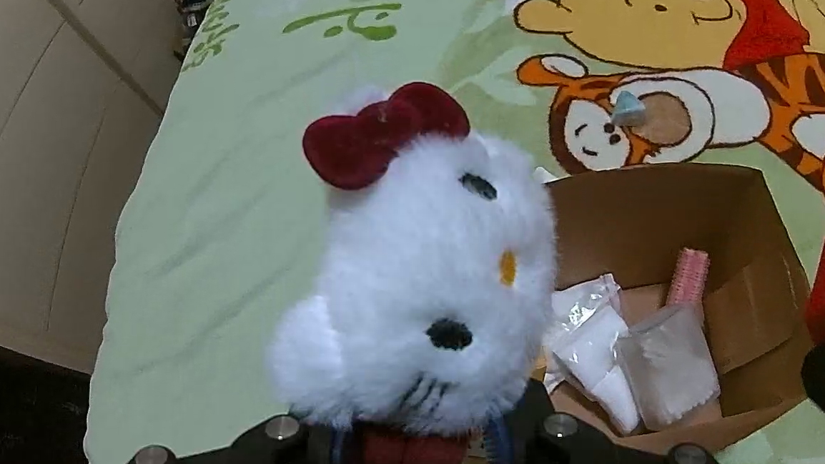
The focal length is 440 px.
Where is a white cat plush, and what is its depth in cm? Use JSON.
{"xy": [423, 320], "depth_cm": 7.5}
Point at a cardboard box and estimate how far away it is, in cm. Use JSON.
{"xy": [625, 224], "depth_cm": 28.7}
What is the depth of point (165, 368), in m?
0.417
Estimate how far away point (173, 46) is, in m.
1.295
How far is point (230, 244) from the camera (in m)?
0.464
